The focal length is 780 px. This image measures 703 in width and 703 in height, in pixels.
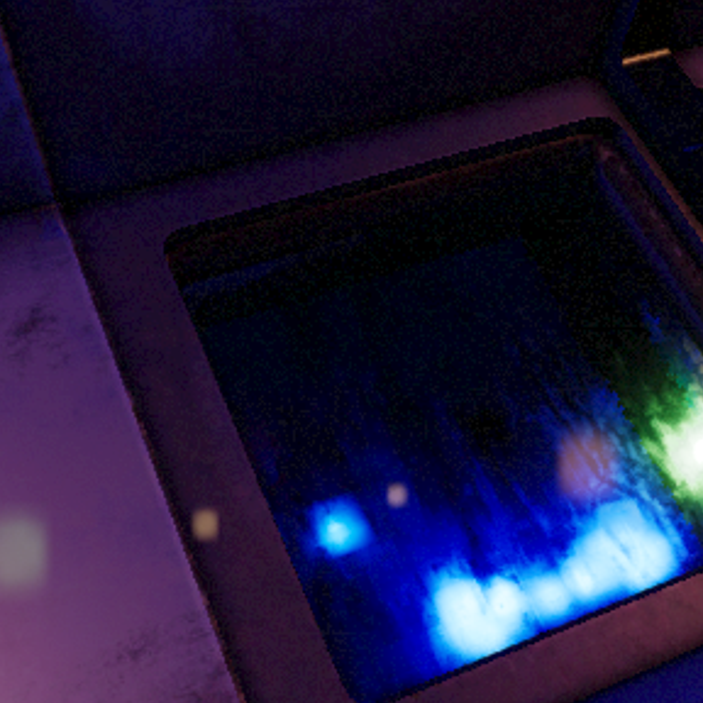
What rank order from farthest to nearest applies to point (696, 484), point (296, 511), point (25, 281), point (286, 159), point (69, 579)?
point (286, 159)
point (696, 484)
point (296, 511)
point (25, 281)
point (69, 579)

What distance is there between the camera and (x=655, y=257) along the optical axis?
2.11m

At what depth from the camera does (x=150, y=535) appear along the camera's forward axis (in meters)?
1.31

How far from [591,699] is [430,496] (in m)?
0.56

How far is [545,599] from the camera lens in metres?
1.63

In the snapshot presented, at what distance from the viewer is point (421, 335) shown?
6.45 feet

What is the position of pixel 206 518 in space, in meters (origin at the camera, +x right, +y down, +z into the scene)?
(-0.28, 0.33, 1.46)

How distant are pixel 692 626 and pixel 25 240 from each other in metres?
1.51

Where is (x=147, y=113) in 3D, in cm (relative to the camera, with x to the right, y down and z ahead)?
(-44, -49, 178)

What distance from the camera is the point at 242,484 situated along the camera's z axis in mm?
1508

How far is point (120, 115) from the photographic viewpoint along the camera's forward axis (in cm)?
176

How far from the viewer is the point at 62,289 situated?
156cm

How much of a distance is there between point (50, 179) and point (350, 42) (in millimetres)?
727

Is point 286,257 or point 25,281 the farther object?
point 286,257

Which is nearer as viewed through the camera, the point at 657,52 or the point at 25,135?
the point at 25,135

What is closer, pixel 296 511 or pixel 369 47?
pixel 296 511

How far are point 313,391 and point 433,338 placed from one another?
13.2 inches

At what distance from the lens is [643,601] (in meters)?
1.47

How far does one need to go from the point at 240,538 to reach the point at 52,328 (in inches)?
21.3

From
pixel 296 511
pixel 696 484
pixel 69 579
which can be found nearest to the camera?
pixel 69 579

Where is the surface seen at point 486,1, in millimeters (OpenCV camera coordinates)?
(300, -762, 1986)

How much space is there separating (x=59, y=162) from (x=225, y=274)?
0.45m

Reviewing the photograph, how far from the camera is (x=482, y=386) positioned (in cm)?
190
